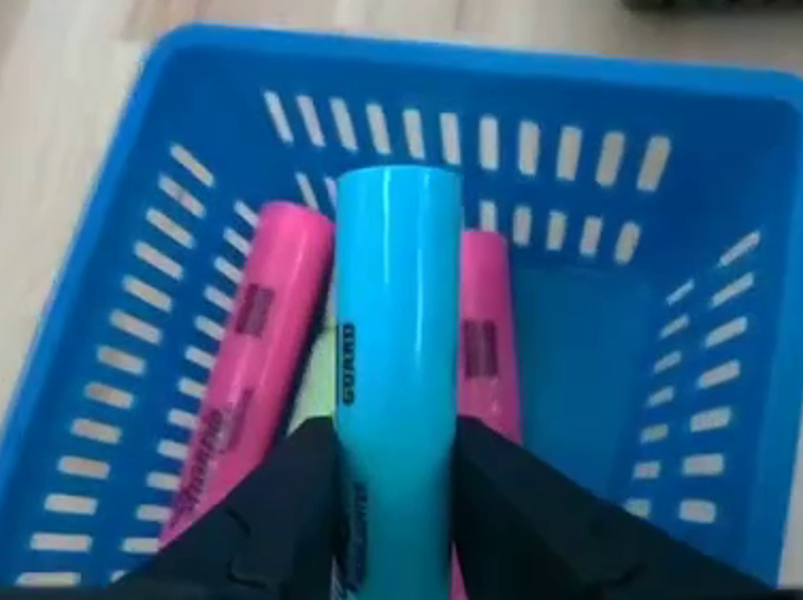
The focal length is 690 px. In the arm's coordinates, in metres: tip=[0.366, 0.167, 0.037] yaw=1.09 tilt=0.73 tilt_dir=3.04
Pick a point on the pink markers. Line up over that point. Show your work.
Pink markers: at (243, 369)
Going straight down, the gripper lands at: (396, 452)
Gap right in the picture ≈ -0.038 m
Gap up in the picture ≈ 0.022 m
Picture right, in the arm's axes = (cos(yaw), sin(yaw)) = (cos(1.09), sin(1.09)) = (0.462, 0.887)
Picture up, in the arm's axes = (-sin(yaw), cos(yaw)) = (-0.887, 0.462)
Move = gap right × picture right + gap up × picture up = -0.038 × (0.462, 0.887) + 0.022 × (-0.887, 0.462) = (-0.037, -0.024) m
New position = tip + move = (0.366, 0.167) + (-0.037, -0.024) = (0.329, 0.143) m
Length of the move = √((-0.037)² + (-0.024)²) = 0.044 m
Lined up before moving (within 0.02 m)? 0.044 ≥ 0.02, so no
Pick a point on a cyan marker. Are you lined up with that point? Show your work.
Cyan marker: at (390, 369)
Going straight down, the gripper lands at: (396, 452)
Gap right in the picture ≈ 0.005 m
Gap up in the picture ≈ 0.007 m
Picture right, in the arm's axes = (cos(yaw), sin(yaw)) = (cos(1.09), sin(1.09)) = (0.462, 0.887)
Picture up, in the arm's axes = (-sin(yaw), cos(yaw)) = (-0.887, 0.462)
Move = gap right × picture right + gap up × picture up = 0.005 × (0.462, 0.887) + 0.007 × (-0.887, 0.462) = (-0.004, 0.008) m
New position = tip + move = (0.366, 0.167) + (-0.004, 0.008) = (0.362, 0.175) m
Length of the move = √((-0.004)² + 0.008²) = 0.009 m
Lined up (within 0.02 m)? 0.009 < 0.02, so yes
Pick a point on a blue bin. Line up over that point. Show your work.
Blue bin: at (712, 220)
Going straight down, the gripper lands at: (396, 452)
Gap right in the picture ≈ 0.054 m
Gap up in the picture ≈ 0.039 m
Picture right, in the arm's axes = (cos(yaw), sin(yaw)) = (cos(1.09), sin(1.09)) = (0.462, 0.887)
Picture up, in the arm's axes = (-sin(yaw), cos(yaw)) = (-0.887, 0.462)
Move = gap right × picture right + gap up × picture up = 0.054 × (0.462, 0.887) + 0.039 × (-0.887, 0.462) = (-0.010, 0.066) m
New position = tip + move = (0.366, 0.167) + (-0.010, 0.066) = (0.356, 0.233) m
Length of the move = √((-0.010)² + 0.066²) = 0.067 m
Lined up before moving (within 0.02 m)? 0.067 ≥ 0.02, so no
